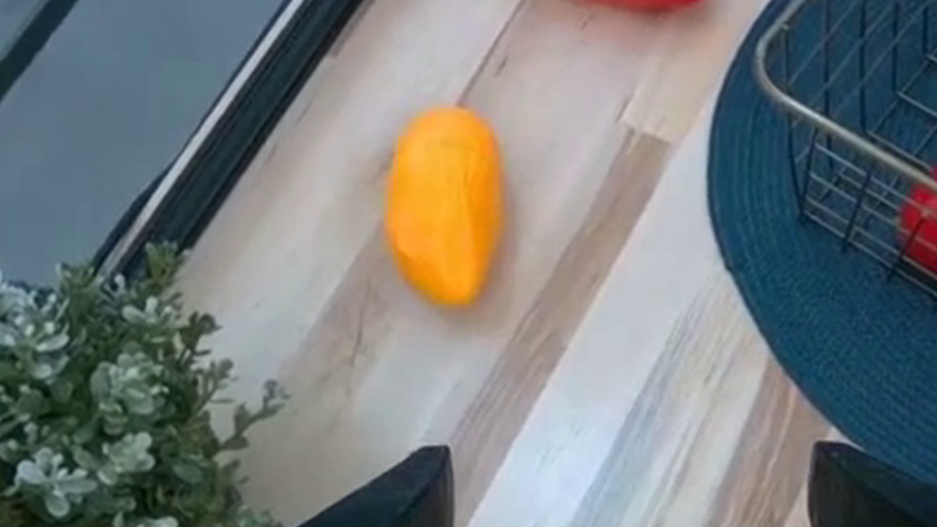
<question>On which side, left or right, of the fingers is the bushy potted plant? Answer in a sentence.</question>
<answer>To line up with the bushy potted plant, the gripper must shift left.</answer>
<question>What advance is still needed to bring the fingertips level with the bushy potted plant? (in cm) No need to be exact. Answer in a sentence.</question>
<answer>The remaining forward travel before the fingers are even with the bushy potted plant is 11 cm.</answer>
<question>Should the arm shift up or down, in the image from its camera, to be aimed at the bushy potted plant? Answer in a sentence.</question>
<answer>From the wrist cam's viewpoint, getting the tool on the bushy potted plant means going down.</answer>
